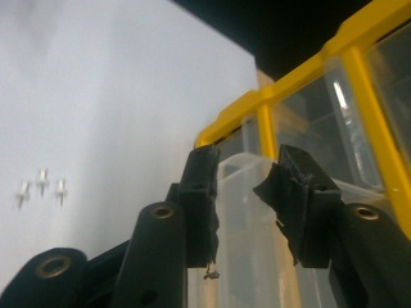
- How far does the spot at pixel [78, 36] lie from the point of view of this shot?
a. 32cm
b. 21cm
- a
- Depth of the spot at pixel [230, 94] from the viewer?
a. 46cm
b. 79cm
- a
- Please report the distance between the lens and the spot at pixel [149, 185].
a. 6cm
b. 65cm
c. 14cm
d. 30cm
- d
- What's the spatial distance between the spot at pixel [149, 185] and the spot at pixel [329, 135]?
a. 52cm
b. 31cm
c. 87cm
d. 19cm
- d
